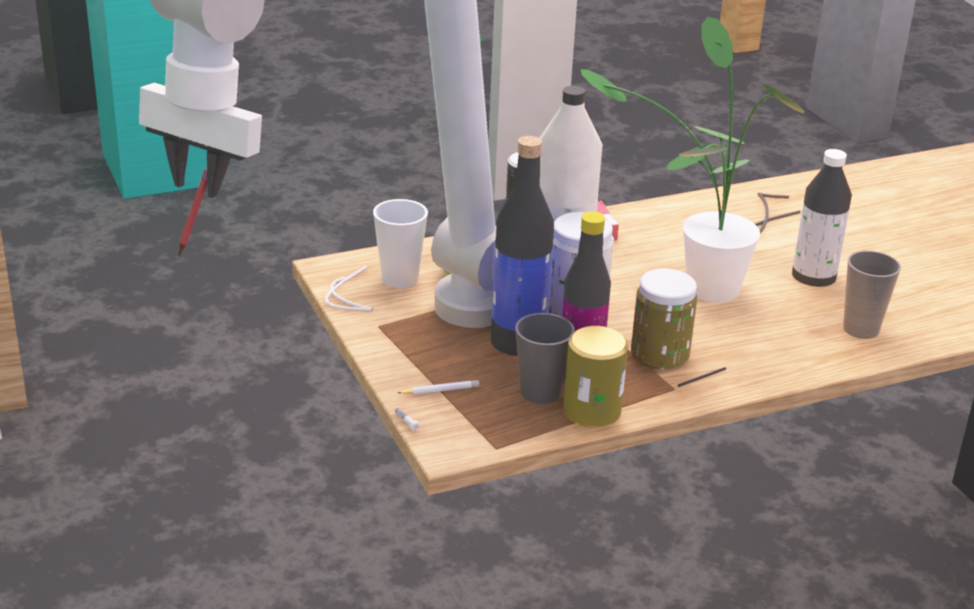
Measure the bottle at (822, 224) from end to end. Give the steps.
Physical size ≈ 20.7 cm
Endpoints: (812, 285), (836, 150)
Size in pixels = √((836 − 812)² + (285 − 150)²) = 137 px
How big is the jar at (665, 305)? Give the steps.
Physical size ≈ 13.4 cm
Endpoints: (659, 368), (669, 268)
Size in pixels = √((669 − 659)² + (368 − 268)²) = 100 px
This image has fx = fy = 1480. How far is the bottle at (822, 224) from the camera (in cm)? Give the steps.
Distance = focal length × physical size / size in pixels = 1480 × 20.7 / 137 = 223.6 cm
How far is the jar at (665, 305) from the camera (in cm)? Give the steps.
Distance = focal length × physical size / size in pixels = 1480 × 13.4 / 100 = 198.3 cm
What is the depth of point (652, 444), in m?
3.220
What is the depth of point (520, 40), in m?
3.935
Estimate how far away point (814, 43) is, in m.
5.295
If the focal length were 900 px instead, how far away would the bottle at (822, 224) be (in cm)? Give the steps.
Distance = focal length × physical size / size in pixels = 900 × 20.7 / 137 = 136.0 cm
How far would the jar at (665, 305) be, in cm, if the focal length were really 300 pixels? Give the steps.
Distance = focal length × physical size / size in pixels = 300 × 13.4 / 100 = 40.2 cm
